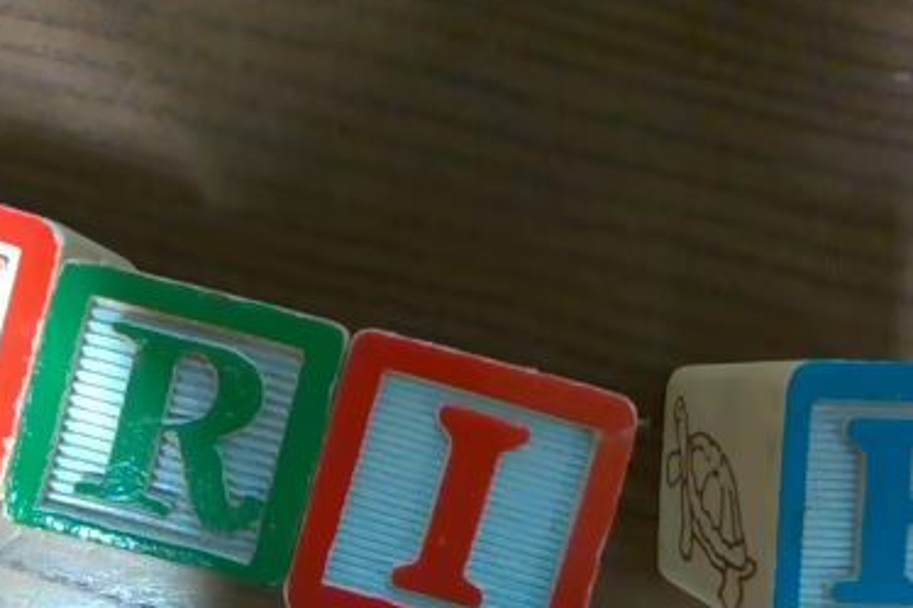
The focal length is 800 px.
the block at (867, 487) depth value: 3.1in
the cube at (184, 372) real width: 1.2in
the block at (867, 487) → the cube at (184, 372) length: 2.7in
depth reading for the cube at (184, 372): 3.1in
